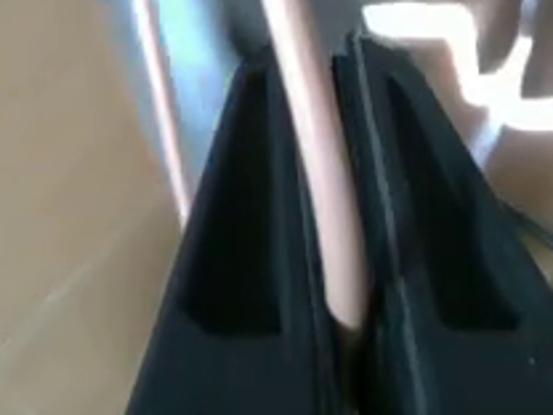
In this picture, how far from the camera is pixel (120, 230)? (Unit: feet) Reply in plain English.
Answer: Its depth is about 4.0 feet.
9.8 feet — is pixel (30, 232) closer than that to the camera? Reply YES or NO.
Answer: YES
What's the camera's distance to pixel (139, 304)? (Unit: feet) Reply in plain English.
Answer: 3.9 feet.
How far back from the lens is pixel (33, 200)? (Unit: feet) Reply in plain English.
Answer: Around 4.1 feet.
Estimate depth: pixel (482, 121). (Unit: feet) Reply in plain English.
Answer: About 3.9 feet.
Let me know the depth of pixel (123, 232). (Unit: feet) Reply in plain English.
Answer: 4.0 feet, roughly.
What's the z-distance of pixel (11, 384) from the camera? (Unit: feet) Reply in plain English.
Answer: About 3.8 feet from the camera.
